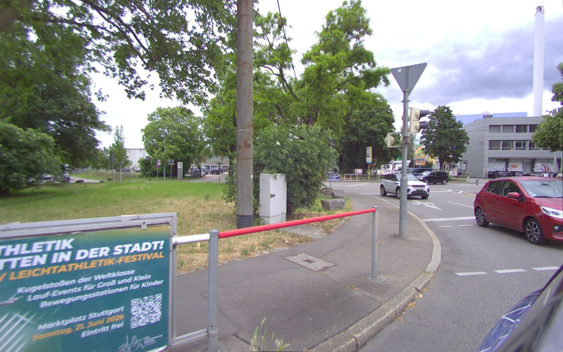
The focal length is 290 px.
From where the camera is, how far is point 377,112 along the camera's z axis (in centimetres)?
4654

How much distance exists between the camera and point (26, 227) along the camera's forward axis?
21.7ft

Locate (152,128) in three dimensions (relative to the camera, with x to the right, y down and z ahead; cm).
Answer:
(-2267, -775, 5246)

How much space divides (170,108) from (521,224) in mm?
56005

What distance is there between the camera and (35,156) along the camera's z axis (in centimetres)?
1618

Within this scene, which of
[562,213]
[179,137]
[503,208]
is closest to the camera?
[562,213]

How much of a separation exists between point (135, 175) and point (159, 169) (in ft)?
44.3

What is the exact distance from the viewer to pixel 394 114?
5576 cm

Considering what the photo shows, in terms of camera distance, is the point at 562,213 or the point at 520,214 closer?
the point at 562,213

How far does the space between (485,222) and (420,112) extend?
4495mm

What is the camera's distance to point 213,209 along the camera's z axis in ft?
34.6

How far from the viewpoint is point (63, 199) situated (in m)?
13.6

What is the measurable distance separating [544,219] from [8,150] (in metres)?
22.6

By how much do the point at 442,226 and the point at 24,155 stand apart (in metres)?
21.7

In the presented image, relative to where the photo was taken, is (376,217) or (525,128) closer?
(376,217)

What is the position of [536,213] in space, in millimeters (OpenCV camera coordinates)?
(5734, 867, 6456)

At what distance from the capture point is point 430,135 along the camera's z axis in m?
45.8

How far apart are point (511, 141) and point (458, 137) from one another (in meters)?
27.0

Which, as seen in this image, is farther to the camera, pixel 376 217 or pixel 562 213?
pixel 376 217

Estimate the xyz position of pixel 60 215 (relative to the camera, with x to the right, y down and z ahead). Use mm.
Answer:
(-6617, 1263, 8865)

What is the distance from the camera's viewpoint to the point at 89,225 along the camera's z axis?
6.95m

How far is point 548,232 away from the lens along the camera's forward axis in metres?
6.14

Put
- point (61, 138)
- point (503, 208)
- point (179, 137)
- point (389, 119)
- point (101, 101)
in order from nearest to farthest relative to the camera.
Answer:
point (503, 208)
point (101, 101)
point (61, 138)
point (389, 119)
point (179, 137)
